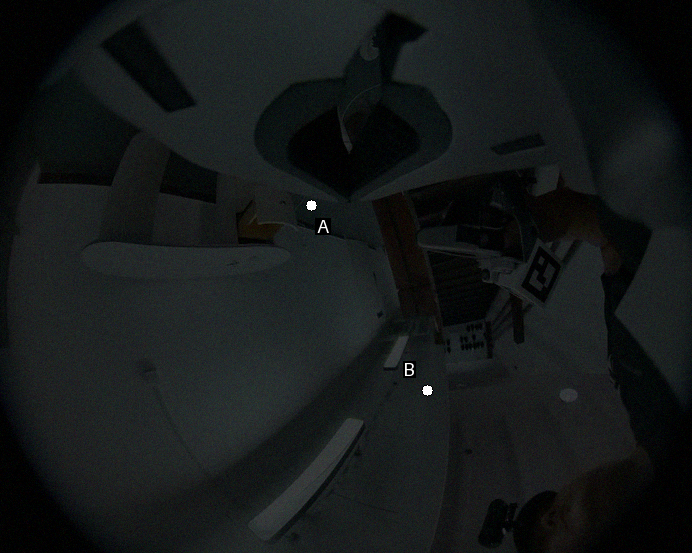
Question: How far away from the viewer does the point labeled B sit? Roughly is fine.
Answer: Maybe 5 ft.

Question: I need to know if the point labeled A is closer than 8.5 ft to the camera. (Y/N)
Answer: Y

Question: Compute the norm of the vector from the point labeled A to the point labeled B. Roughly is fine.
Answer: 9 ft or so.

